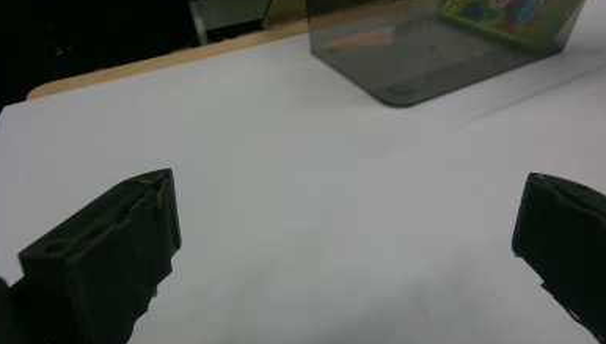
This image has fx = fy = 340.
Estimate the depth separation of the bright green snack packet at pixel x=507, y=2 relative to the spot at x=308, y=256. 80 millimetres
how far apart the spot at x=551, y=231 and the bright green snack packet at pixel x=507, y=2 262 millimetres
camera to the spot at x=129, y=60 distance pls 1679 millimetres
